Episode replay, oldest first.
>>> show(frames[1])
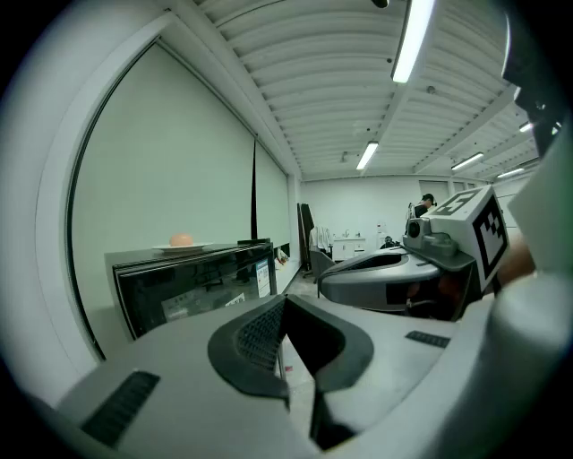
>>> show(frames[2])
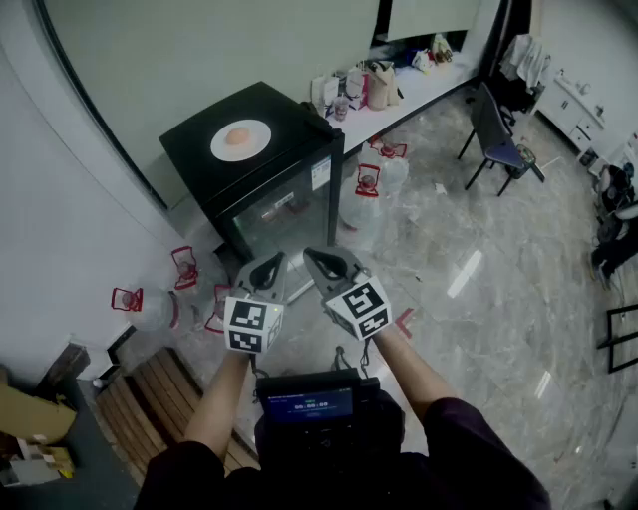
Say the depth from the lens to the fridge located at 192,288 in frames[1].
approx. 0.5 ft

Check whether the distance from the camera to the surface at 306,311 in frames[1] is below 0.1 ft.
nope

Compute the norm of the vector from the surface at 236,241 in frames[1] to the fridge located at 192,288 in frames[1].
approx. 4.5 ft

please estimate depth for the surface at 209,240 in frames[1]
approx. 3.6 ft

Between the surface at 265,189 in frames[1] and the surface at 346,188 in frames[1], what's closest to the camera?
the surface at 265,189 in frames[1]

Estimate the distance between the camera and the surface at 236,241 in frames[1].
approx. 4.9 ft

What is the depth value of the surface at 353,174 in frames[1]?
approx. 12.8 ft

